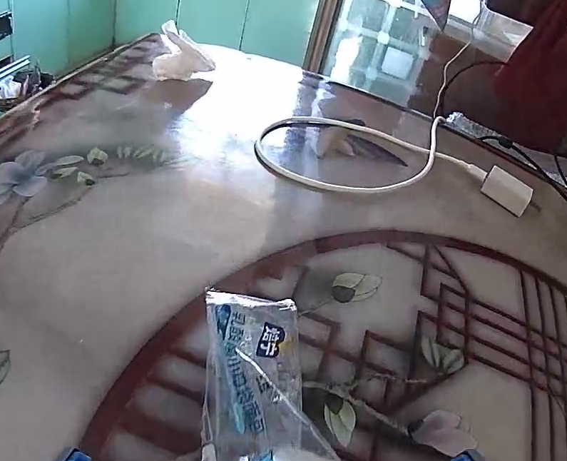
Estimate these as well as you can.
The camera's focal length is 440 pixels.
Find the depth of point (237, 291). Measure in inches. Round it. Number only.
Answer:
8
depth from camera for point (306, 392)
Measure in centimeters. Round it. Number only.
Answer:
18
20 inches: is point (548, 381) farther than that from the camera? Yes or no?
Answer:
no
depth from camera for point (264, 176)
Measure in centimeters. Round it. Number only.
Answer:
30
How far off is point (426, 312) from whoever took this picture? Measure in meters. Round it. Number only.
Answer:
0.23
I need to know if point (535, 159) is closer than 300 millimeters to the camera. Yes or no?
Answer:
no
